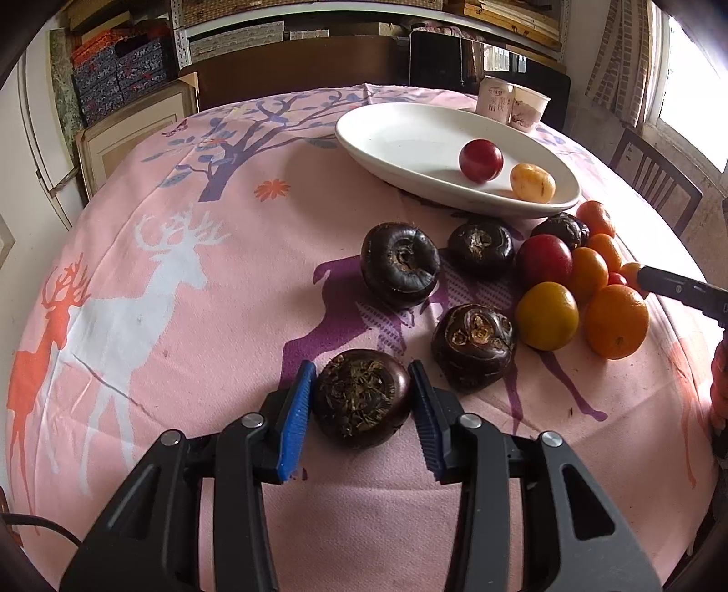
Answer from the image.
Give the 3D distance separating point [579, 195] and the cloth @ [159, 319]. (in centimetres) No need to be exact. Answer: distance from point [579, 195] to the cloth @ [159, 319] is roughly 34 centimetres
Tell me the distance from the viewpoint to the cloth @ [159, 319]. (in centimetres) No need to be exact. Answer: As far as I can tell, the cloth @ [159, 319] is 14 centimetres from the camera.
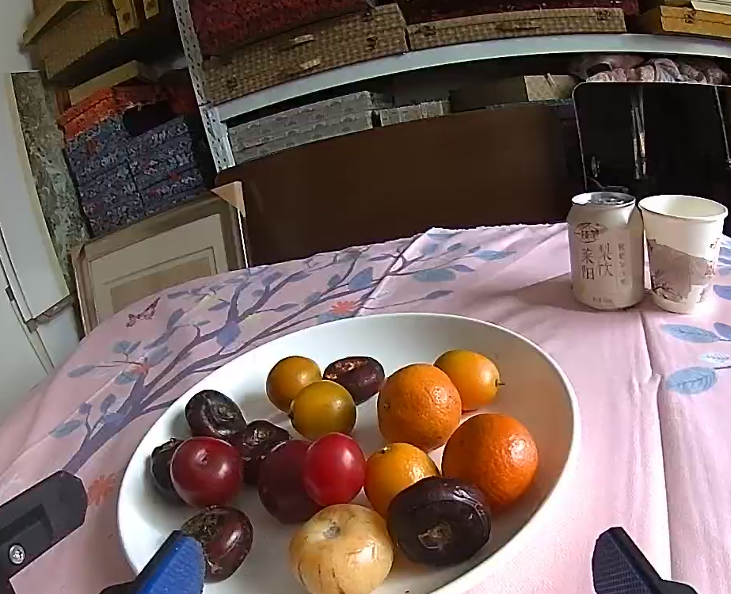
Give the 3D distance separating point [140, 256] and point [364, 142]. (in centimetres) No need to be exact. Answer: distance from point [140, 256] to point [364, 142] is roughly 72 centimetres
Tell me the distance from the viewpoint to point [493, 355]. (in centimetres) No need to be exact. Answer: As far as I can tell, point [493, 355] is 30 centimetres from the camera.
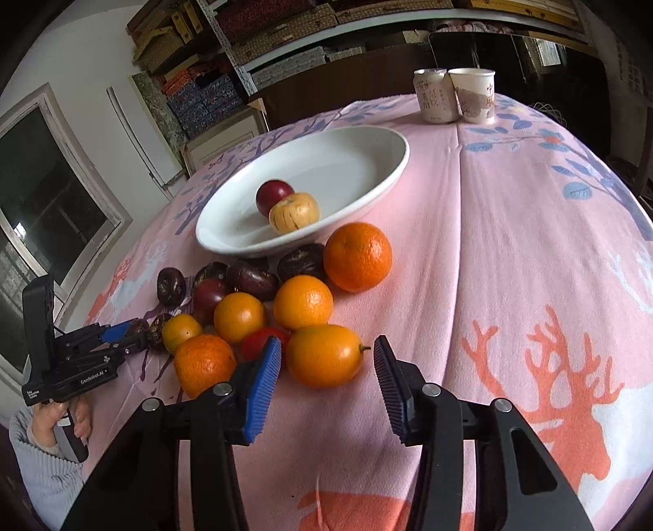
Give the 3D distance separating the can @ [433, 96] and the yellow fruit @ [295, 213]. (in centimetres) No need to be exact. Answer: distance from the can @ [433, 96] to the yellow fruit @ [295, 213] is roughly 30 centimetres
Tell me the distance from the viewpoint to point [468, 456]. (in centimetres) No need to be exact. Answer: As far as I can tell, point [468, 456] is 8 centimetres from the camera.
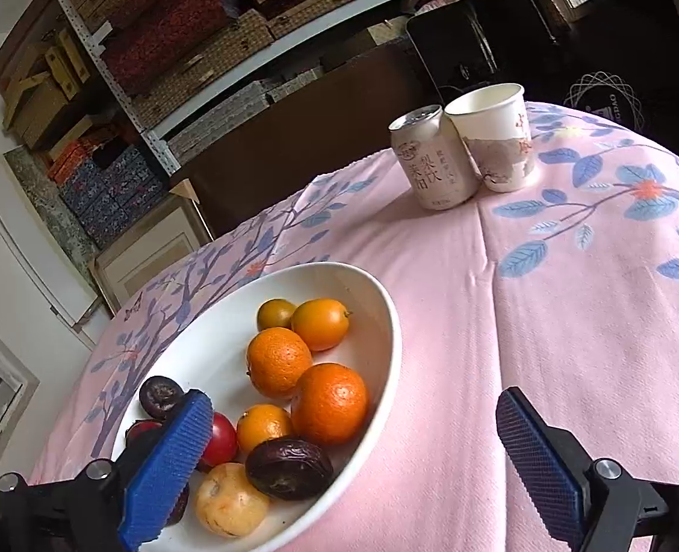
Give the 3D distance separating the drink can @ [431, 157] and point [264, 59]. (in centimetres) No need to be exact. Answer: distance from the drink can @ [431, 157] to point [264, 59] is roughly 94 centimetres
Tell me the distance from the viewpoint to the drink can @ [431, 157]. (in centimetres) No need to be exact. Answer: As far as I can tell, the drink can @ [431, 157] is 31 centimetres from the camera.
